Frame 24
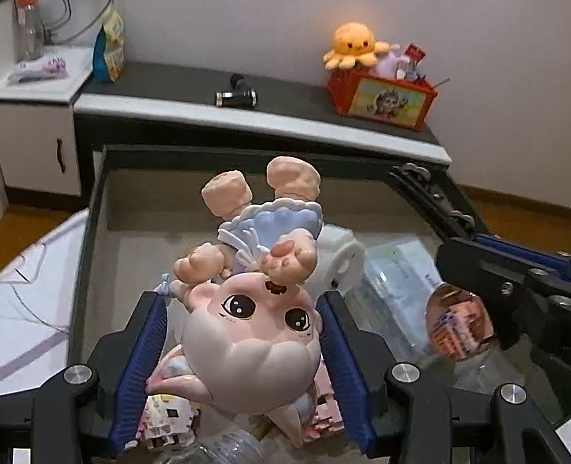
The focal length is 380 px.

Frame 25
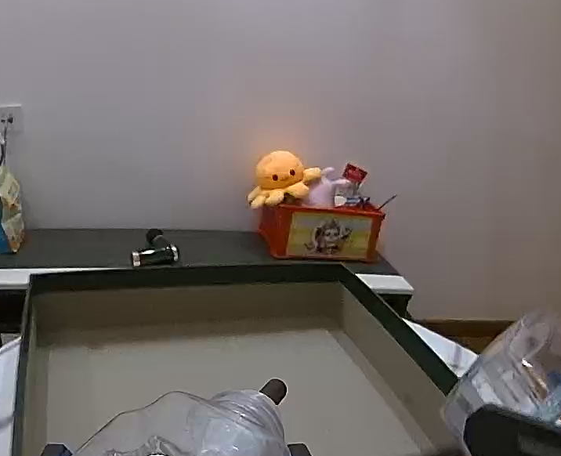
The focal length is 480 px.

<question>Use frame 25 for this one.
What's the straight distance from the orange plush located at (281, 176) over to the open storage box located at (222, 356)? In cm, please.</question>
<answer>100.3 centimetres</answer>
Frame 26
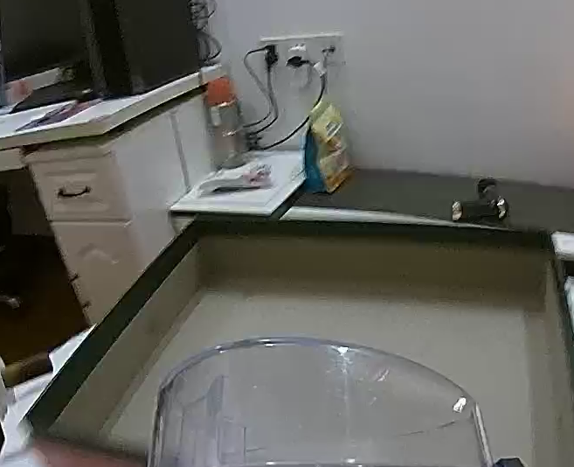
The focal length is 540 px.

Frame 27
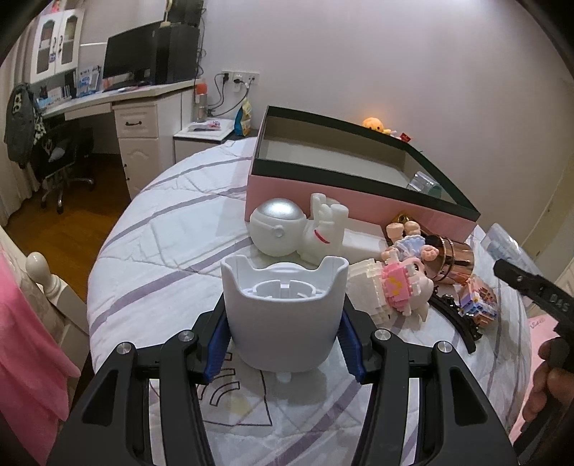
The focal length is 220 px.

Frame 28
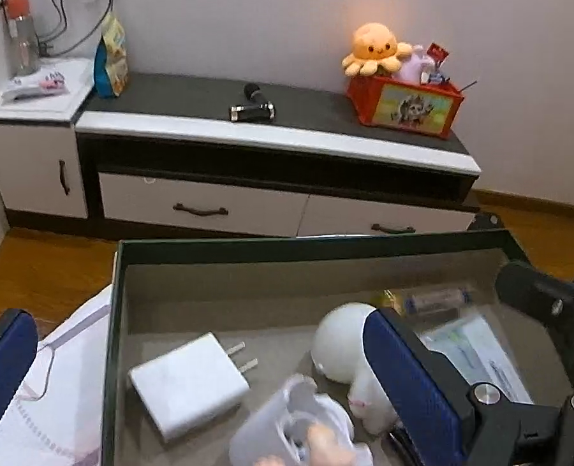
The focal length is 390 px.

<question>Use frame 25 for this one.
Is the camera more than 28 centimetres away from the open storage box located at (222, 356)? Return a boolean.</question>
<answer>true</answer>
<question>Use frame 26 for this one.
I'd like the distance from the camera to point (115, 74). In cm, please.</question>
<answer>132.3 centimetres</answer>
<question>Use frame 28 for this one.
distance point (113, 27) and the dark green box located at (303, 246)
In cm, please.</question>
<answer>102.5 centimetres</answer>
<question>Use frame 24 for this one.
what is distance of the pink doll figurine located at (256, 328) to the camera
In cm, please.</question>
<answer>9.3 centimetres</answer>
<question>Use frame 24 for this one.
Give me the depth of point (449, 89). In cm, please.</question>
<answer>138.6 centimetres</answer>
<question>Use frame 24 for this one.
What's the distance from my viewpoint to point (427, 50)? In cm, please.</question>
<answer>125.8 centimetres</answer>
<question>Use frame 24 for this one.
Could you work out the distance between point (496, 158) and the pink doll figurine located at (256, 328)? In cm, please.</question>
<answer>195.2 centimetres</answer>
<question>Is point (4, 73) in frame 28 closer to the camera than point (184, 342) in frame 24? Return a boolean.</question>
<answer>false</answer>
